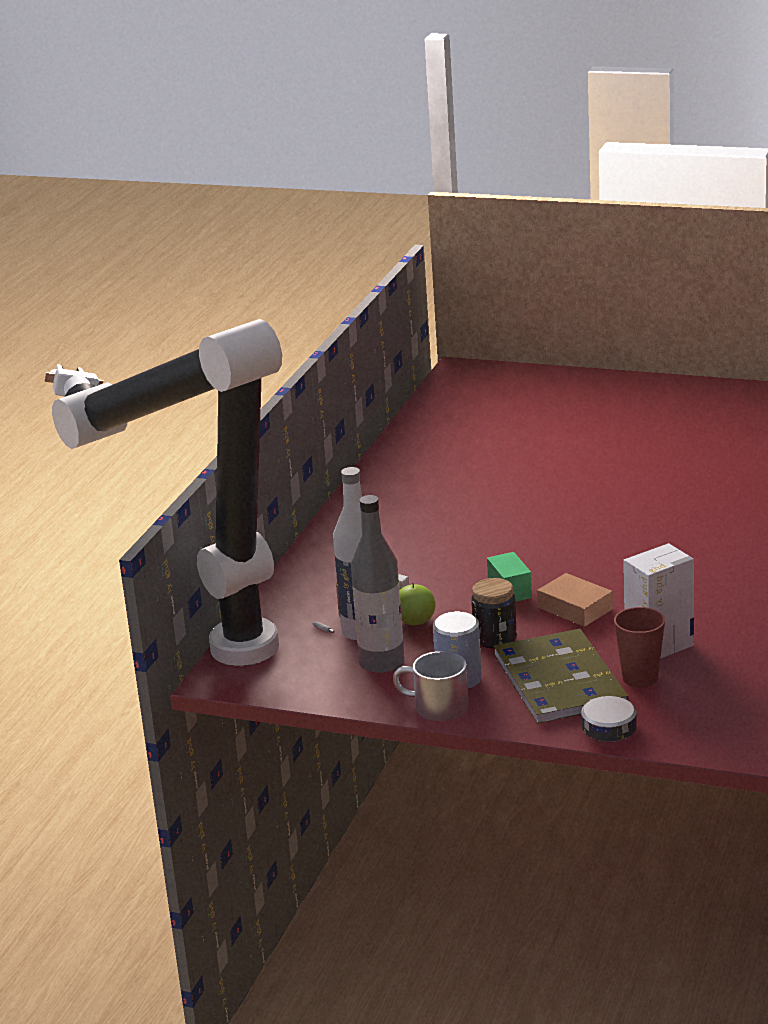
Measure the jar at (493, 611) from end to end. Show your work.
Real span ≈ 11.1 cm
Edge pixels: (491, 578), (496, 644)
Apparent span = √((496 − 491)² + (644 − 578)²) = 66 px
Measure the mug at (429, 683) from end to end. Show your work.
Real span ≈ 11.0 cm
Edge pixels: (428, 653), (432, 719)
Apparent span = √((432 − 428)² + (719 − 653)²) = 66 px
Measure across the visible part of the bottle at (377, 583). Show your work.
Real span ≈ 7.5 cm
Edge pixels: (352, 585), (398, 582)
Apparent span = √((398 − 352)² + (585 − 582)²) = 46 px
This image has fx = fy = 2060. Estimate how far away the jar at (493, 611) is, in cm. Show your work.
Depth = focal length × real span / apparent span = 2060 × 11.1 / 66 = 346.5 cm
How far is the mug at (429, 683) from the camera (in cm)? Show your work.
Depth = focal length × real span / apparent span = 2060 × 11.0 / 66 = 343.3 cm
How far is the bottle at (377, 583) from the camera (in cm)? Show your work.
Depth = focal length × real span / apparent span = 2060 × 7.5 / 46 = 335.9 cm
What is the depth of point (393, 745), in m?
4.617
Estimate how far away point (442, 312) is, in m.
4.516
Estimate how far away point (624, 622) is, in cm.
331.5
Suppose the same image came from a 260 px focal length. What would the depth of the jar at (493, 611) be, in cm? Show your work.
Depth = focal length × real span / apparent span = 260 × 11.1 / 66 = 43.7 cm
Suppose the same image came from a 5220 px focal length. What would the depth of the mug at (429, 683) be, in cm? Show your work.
Depth = focal length × real span / apparent span = 5220 × 11.0 / 66 = 870.0 cm
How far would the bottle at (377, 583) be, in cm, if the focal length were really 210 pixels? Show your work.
Depth = focal length × real span / apparent span = 210 × 7.5 / 46 = 34.2 cm
